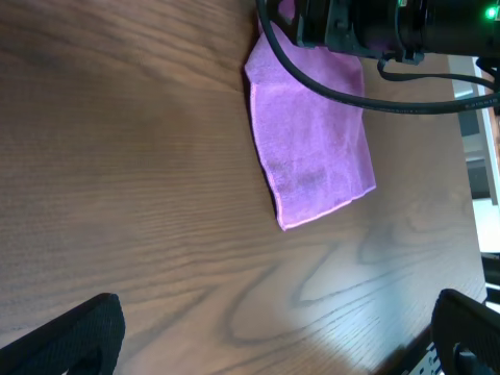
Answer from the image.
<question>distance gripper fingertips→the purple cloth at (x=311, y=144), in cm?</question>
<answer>34.3 centimeters</answer>
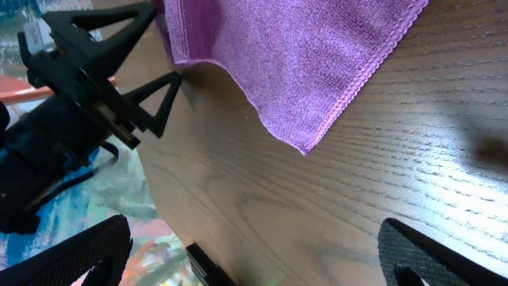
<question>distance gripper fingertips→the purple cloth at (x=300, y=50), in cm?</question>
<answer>10.2 centimeters</answer>
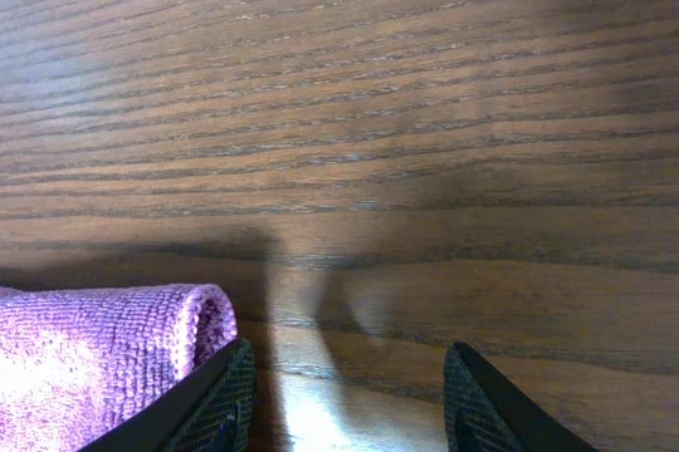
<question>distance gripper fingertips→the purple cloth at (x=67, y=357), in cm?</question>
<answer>7.3 centimeters</answer>
